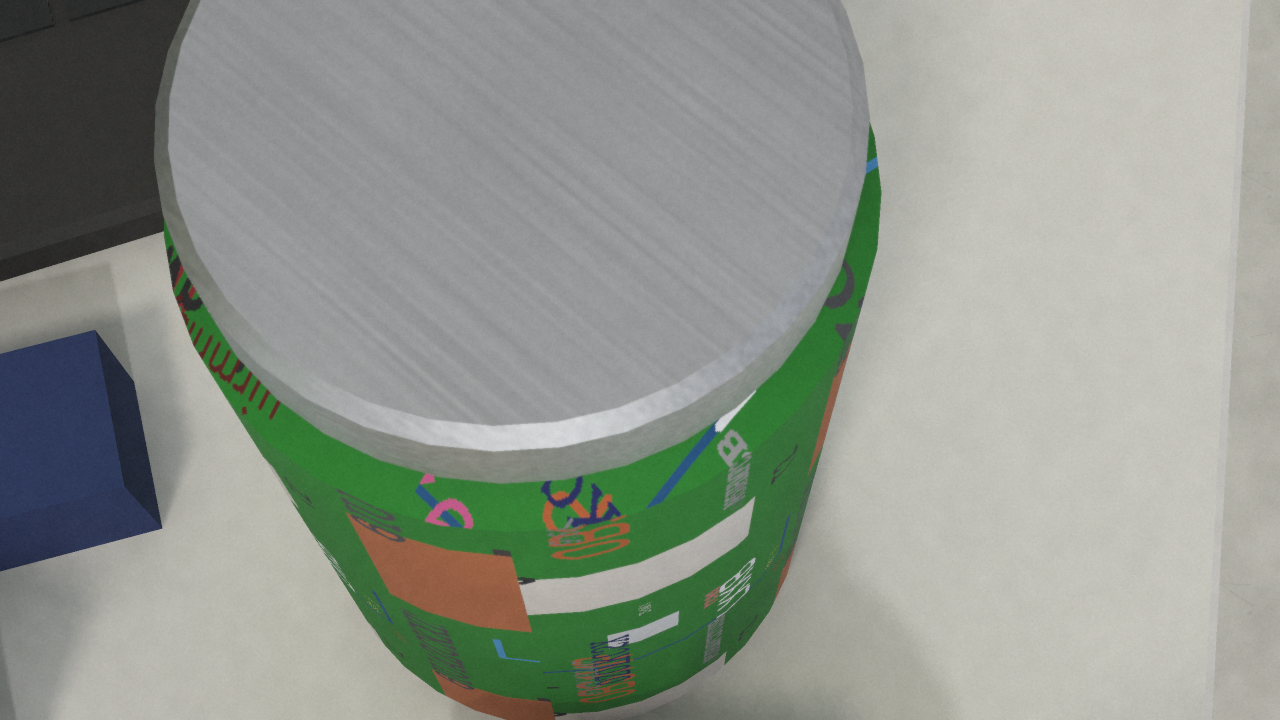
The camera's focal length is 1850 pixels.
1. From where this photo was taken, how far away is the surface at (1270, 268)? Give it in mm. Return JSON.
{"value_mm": 1274}
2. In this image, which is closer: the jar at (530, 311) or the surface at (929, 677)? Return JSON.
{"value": "jar at (530, 311)"}
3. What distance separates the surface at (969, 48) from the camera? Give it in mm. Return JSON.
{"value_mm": 370}
